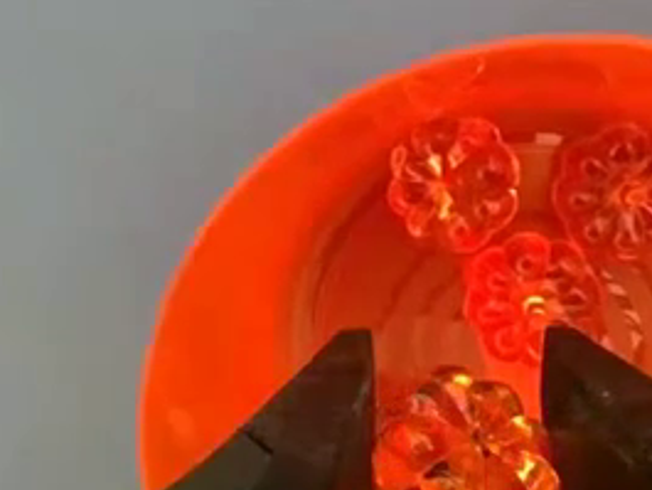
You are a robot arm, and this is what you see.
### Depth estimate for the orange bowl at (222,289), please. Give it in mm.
117

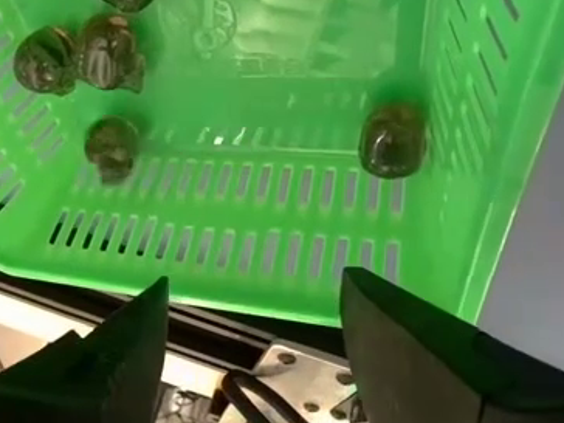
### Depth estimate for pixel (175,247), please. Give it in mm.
158

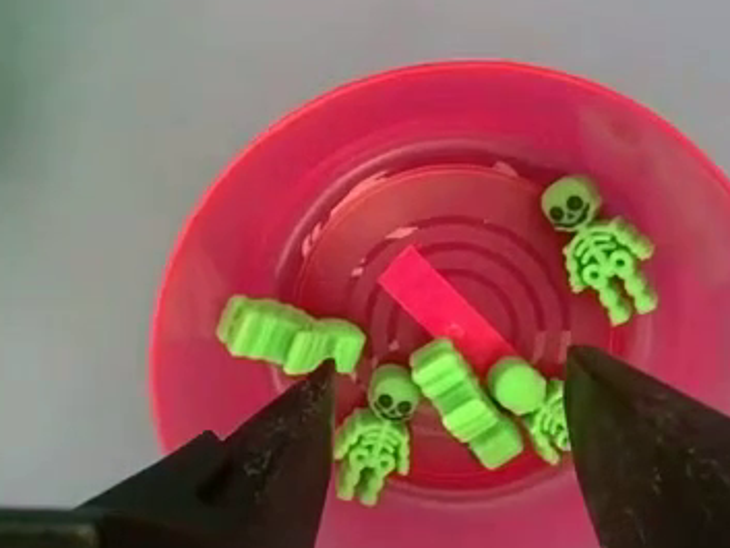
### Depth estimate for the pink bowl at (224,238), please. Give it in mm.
131

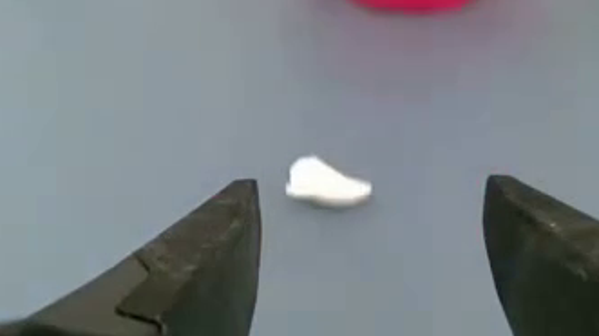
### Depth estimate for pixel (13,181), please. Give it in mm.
251

